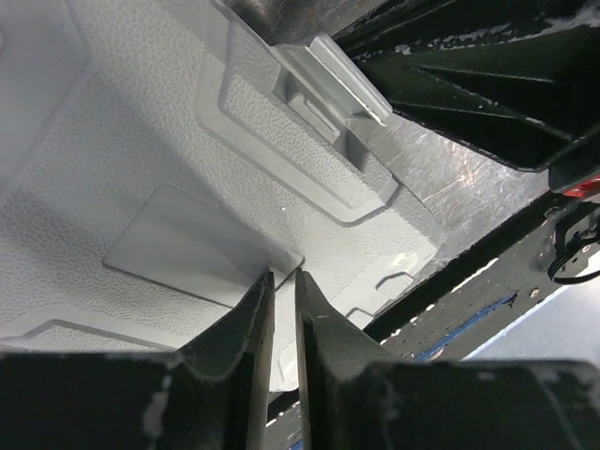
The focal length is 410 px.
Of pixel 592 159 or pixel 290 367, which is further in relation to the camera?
pixel 290 367

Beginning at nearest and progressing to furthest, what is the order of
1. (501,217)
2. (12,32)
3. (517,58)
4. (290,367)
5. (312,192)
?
1. (12,32)
2. (517,58)
3. (312,192)
4. (290,367)
5. (501,217)

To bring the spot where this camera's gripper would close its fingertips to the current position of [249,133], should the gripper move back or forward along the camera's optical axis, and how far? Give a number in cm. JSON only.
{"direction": "back", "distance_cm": 4.0}

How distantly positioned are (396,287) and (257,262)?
7.7 cm

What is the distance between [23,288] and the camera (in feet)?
0.34

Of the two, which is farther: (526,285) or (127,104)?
(526,285)

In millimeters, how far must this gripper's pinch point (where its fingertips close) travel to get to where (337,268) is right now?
23

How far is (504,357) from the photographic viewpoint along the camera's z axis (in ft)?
1.42

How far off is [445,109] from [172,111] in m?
0.09

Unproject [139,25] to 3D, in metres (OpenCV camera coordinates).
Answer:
(-0.034, -0.042, 0.083)

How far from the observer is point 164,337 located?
14.0cm

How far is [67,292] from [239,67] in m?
0.08

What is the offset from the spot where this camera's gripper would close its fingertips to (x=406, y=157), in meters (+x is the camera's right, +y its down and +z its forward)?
(0.060, -0.053, 0.057)

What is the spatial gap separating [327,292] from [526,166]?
84 millimetres

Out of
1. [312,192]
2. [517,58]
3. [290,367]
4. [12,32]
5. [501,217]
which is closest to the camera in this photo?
[12,32]

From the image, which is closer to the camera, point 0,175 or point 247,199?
point 0,175

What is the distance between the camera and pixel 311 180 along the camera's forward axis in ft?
0.42

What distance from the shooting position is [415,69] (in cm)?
11.3

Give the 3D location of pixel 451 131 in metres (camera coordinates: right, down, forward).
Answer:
(0.049, -0.030, 0.133)

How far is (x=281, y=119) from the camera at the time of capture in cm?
11.1

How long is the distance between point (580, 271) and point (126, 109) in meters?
0.40

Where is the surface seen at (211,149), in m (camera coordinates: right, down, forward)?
(-0.023, -0.020, 0.107)

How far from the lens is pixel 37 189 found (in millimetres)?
93

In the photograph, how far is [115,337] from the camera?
130 mm

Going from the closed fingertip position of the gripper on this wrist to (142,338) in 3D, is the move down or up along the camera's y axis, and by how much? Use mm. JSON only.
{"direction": "down", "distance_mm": 20}

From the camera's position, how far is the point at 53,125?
87mm

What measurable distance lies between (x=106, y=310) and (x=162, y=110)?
6.6cm
